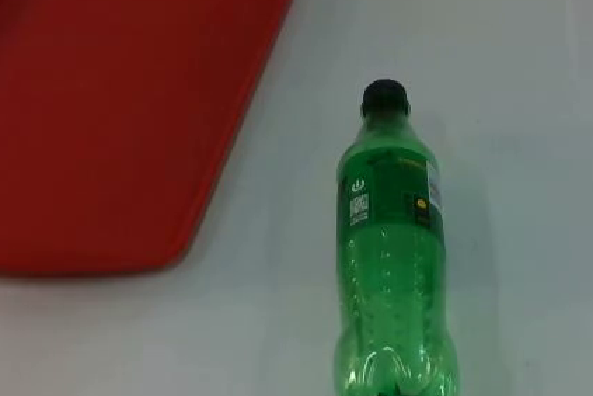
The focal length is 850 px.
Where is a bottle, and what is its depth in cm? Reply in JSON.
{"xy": [390, 292], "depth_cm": 42.9}
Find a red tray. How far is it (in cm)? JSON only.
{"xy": [66, 122], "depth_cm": 61.0}
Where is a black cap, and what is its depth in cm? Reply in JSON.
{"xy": [386, 93], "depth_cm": 54.7}
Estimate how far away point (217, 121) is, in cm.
60.0
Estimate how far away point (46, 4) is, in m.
0.709
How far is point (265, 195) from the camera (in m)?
0.553
